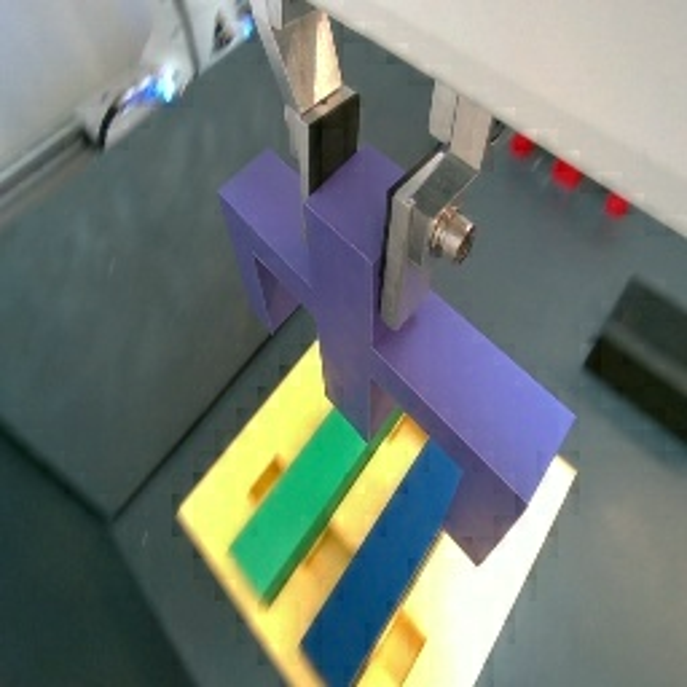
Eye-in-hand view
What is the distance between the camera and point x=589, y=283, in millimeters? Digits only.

479

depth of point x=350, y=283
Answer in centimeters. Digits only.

14.7

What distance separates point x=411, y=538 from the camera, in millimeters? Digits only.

298

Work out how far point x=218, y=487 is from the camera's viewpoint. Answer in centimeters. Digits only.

35.3

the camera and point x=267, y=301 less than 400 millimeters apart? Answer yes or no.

Yes.

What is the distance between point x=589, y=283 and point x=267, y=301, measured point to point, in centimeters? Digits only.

41.3

